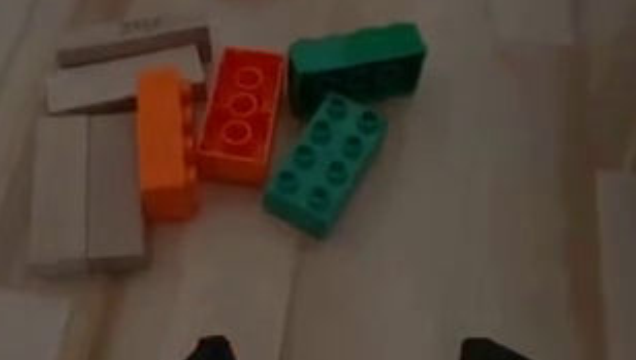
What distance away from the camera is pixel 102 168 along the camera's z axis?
0.991 feet

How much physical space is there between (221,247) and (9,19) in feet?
0.597

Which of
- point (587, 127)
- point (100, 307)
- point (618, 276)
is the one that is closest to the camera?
point (100, 307)

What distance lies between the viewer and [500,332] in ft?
0.946

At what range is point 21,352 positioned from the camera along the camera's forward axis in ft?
0.883

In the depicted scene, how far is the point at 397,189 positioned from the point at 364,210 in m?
0.020

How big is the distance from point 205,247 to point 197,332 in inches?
1.59

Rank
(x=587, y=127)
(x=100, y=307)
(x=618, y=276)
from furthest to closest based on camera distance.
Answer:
(x=587, y=127), (x=618, y=276), (x=100, y=307)

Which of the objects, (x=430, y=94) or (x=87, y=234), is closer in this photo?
(x=87, y=234)

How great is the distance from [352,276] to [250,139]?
0.253 feet

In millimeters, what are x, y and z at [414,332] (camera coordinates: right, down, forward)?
(41, 66, 286)

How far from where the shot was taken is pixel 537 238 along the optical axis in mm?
314

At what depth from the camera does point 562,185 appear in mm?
331

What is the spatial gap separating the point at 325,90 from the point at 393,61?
0.114 ft

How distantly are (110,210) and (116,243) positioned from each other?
0.017 metres

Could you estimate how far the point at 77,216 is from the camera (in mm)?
289

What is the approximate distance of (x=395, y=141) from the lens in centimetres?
33.8

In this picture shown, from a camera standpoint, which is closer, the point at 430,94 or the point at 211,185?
the point at 211,185

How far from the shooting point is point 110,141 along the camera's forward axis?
0.310 meters

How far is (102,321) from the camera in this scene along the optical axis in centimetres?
27.9

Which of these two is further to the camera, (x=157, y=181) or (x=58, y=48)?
(x=58, y=48)

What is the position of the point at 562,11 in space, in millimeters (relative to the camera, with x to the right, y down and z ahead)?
(137, -93, 393)

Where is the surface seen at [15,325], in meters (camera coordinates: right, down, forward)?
(-0.129, 0.062, 0.275)
